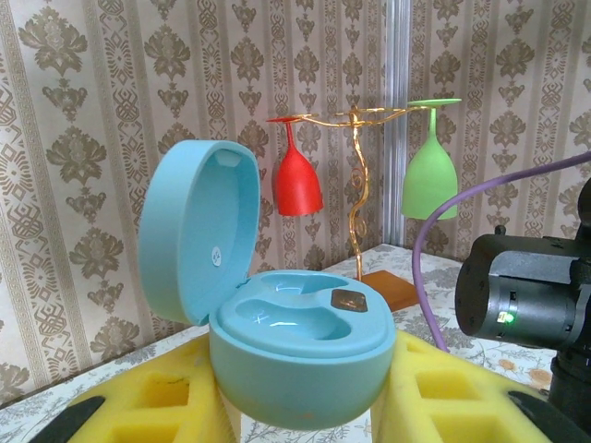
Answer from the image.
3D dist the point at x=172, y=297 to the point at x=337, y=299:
39mm.
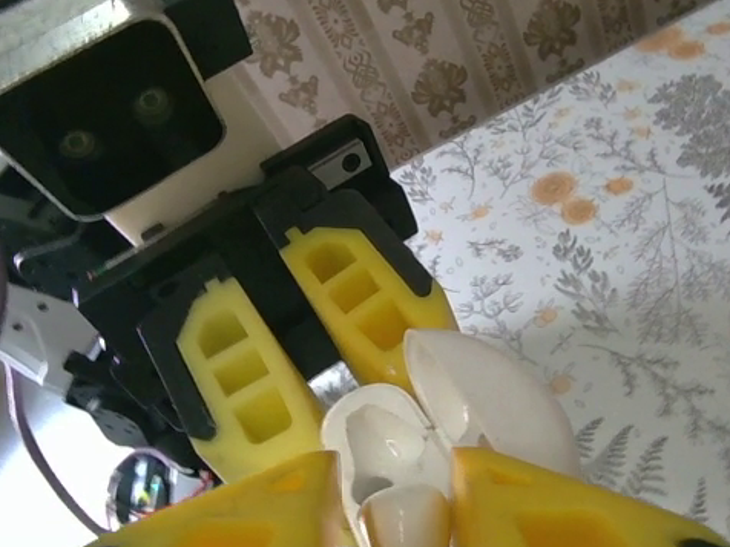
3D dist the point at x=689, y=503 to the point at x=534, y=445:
278mm.
